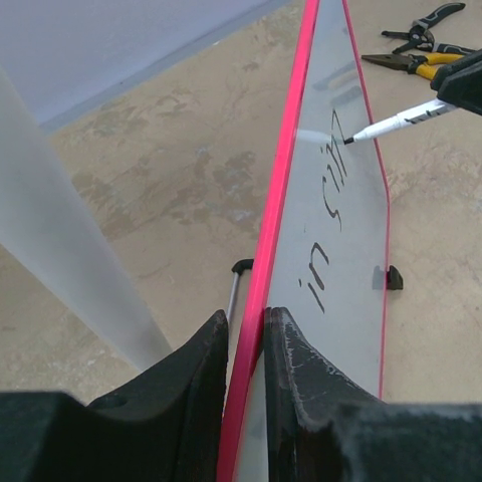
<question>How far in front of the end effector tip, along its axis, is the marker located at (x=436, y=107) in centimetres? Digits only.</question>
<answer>14.8</answer>
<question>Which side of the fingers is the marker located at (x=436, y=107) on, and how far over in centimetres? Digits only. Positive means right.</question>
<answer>10.3</answer>
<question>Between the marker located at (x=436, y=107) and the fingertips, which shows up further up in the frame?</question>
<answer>the marker located at (x=436, y=107)</answer>
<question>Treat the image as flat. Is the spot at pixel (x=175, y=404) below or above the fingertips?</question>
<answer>below</answer>
